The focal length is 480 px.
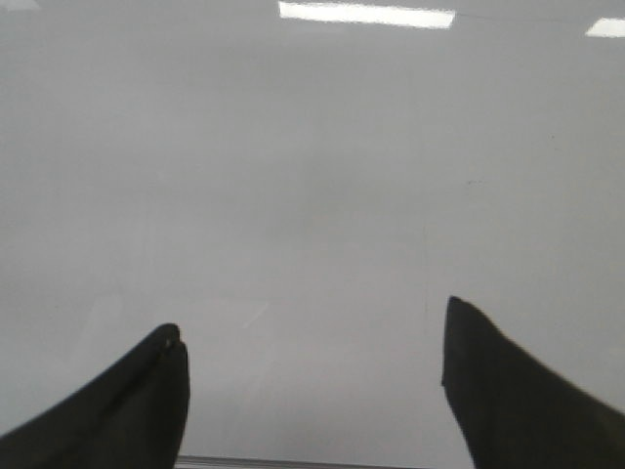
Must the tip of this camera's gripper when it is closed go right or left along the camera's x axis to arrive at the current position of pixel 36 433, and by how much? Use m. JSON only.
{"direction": "left", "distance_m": 0.043}

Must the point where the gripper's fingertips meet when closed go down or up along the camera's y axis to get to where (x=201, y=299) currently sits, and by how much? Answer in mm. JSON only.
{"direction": "down", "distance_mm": 23}

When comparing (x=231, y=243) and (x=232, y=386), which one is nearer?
(x=231, y=243)

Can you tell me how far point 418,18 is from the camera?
0.933ft

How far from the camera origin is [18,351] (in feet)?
1.210

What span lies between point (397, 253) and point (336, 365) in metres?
0.099

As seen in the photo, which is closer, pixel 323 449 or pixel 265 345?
pixel 265 345

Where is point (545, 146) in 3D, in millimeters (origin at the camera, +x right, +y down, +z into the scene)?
(148, -49, 305)

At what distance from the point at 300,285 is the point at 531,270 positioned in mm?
158

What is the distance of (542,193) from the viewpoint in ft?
1.029

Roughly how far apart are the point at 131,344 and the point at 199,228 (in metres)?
0.110

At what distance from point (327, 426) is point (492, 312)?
155 mm

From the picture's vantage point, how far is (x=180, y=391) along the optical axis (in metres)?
0.108

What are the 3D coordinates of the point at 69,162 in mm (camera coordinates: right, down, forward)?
(-157, -40, 317)

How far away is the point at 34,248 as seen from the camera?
33.8 centimetres

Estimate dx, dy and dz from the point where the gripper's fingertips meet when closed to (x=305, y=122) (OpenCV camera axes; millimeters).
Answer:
(-6, -96, 187)

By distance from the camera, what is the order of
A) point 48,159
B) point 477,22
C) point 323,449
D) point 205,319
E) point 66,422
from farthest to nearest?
1. point 323,449
2. point 205,319
3. point 48,159
4. point 477,22
5. point 66,422

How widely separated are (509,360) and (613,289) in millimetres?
295

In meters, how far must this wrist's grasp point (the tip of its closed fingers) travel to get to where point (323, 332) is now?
0.238

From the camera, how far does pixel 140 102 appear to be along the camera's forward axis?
0.998 feet

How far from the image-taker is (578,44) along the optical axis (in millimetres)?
287

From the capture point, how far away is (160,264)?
0.338 metres

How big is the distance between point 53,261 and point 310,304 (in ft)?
0.601

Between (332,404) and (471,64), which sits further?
(332,404)

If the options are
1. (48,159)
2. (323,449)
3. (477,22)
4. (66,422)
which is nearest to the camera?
(66,422)

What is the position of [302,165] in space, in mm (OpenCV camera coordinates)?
(-5, -37, 312)

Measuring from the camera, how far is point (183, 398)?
111 mm
